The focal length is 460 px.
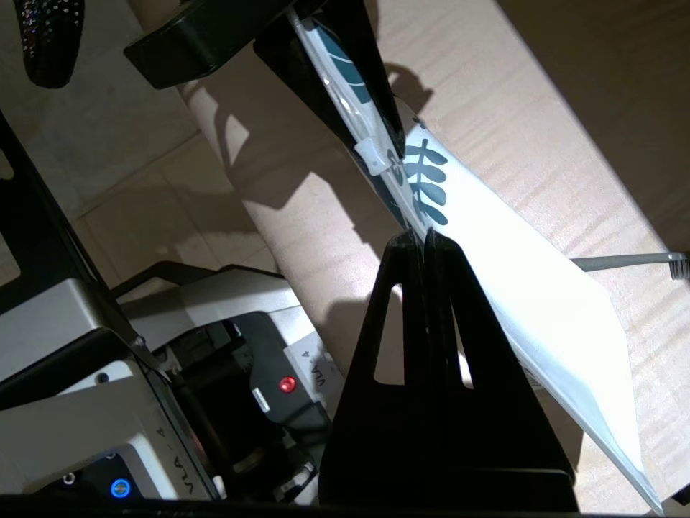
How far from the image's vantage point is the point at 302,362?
81.0cm

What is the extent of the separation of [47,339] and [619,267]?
1.522 feet

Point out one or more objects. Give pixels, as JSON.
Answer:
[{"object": "small clear slider", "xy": [371, 154]}]

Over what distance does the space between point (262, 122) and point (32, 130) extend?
1.229 m

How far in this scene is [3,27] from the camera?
1306mm

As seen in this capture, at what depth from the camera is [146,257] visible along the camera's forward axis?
1158 mm

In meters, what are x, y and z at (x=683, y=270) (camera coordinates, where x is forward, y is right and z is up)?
(0.263, 0.206, -0.007)

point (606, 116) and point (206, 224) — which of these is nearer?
point (606, 116)

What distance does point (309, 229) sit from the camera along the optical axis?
287 mm

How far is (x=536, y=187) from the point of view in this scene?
0.930 ft

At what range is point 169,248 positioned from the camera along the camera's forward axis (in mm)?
1155

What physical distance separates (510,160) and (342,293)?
13.6 centimetres

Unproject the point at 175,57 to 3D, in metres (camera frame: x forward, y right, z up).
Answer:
(0.138, -0.049, 0.058)

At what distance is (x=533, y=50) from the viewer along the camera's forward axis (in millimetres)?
299

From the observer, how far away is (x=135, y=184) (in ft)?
3.900

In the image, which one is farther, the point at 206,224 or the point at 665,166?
the point at 206,224

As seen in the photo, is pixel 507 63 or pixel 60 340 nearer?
pixel 507 63

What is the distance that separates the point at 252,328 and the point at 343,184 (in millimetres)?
589
